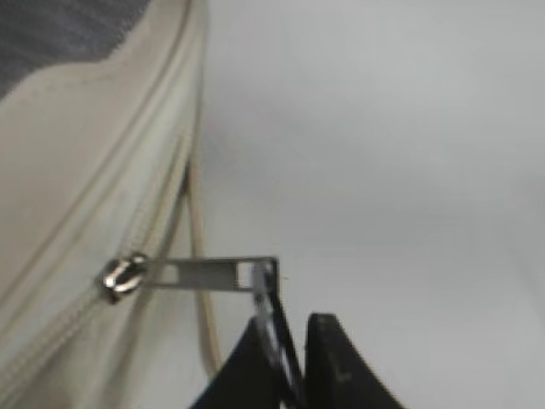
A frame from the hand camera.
- Can you see whether the surface at (391, 69) or the cream strap @ (205, 310) is farther from the camera?
- The surface at (391, 69).
- What's the depth to the surface at (440, 270)? (Unit: centimetres)
- 25.2 centimeters.
- Which lies at the greater depth: the surface at (332, 12) or the surface at (409, 330)?
- The surface at (332, 12).
- From where this photo was taken, how far away is the surface at (411, 257)? (Unit: centimetres)
- 25.4 centimeters.
- Estimate the camera's range to the surface at (536, 33). (Unit: centimetres)
- 31.2 centimeters.
- need distance the surface at (411, 257) to the cream strap @ (205, 310)
(Unit: centimetres)
- 9.4 centimeters.
- Estimate the camera's range to the surface at (317, 138). (Unit: centimetres)
- 27.8 centimeters.
